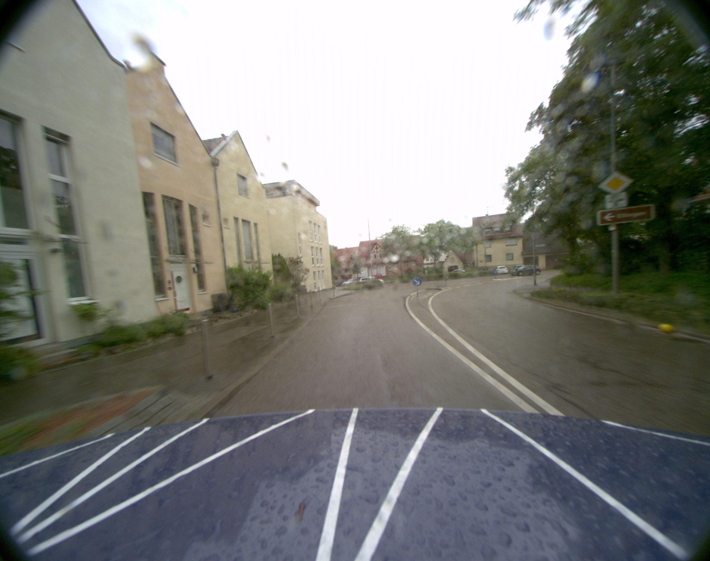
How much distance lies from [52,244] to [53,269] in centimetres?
58

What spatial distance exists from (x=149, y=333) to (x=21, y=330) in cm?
221

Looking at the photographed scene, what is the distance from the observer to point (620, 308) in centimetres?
733

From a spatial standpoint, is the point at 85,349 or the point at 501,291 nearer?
the point at 85,349

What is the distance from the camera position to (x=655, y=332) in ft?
19.5

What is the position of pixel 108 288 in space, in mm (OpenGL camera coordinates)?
(-6620, -123, -6667)

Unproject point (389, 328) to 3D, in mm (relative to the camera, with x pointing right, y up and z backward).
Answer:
(1079, -1460, -8068)

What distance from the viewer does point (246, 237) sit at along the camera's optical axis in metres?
15.4

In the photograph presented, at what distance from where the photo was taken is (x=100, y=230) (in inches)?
257

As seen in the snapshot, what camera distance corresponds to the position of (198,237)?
11513 mm

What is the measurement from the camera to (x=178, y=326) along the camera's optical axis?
25.4 ft

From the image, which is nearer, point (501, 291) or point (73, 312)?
point (73, 312)

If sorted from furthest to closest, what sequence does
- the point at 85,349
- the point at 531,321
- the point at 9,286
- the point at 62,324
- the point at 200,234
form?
1. the point at 200,234
2. the point at 531,321
3. the point at 85,349
4. the point at 62,324
5. the point at 9,286

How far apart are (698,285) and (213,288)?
18729 mm

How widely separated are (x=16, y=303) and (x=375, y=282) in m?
24.7

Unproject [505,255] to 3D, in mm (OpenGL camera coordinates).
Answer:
(29503, 5372, -49227)

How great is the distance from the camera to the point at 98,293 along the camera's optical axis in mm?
6430

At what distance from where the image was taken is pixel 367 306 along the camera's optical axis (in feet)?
45.3

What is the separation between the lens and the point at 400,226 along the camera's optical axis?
4528 cm

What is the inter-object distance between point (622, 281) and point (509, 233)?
42846mm

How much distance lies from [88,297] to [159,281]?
3.39 metres

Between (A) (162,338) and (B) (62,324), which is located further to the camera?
(A) (162,338)

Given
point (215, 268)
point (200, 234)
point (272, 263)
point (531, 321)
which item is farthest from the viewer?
point (272, 263)
